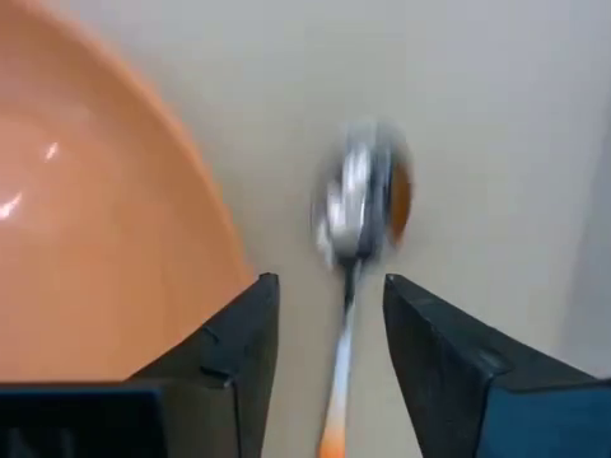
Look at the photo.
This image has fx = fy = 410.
Need depth of point (36,367) from the camera. Use metres. -> About 0.18 metres
How far from point (521,252) is point (315,66)? Use metres. -> About 0.11 metres
At what distance from the camera does point (521,252) appear? Use metres. -> About 0.17 metres
Estimate depth: point (320,402). Use metres. -> About 0.20 metres
